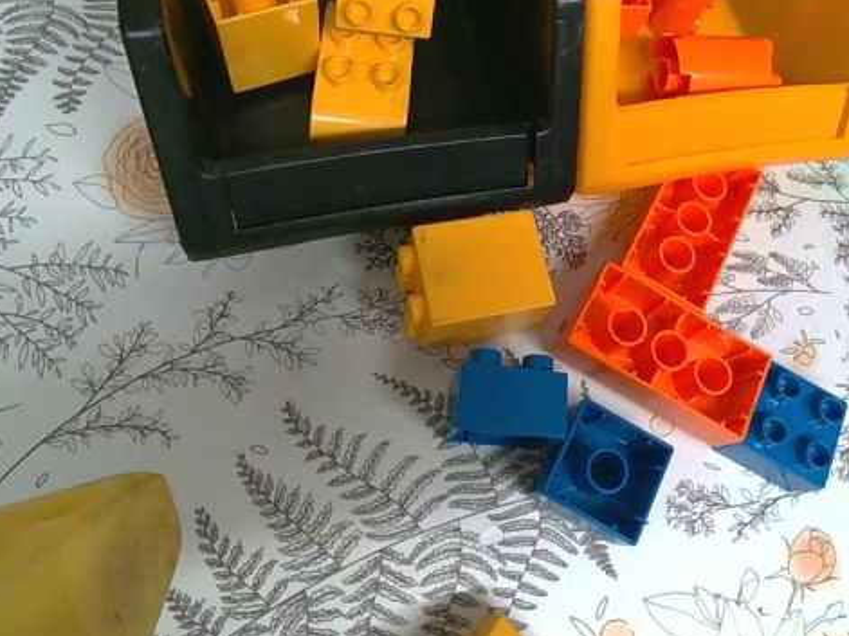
(1) Are the gripper fingertips closer than 0.059 m to the black bin seen at (361, 181)?
Solution: nope
(2) Are the gripper fingertips closer than 0.055 m to the loose yellow brick seen at (474, 276)?
Solution: nope
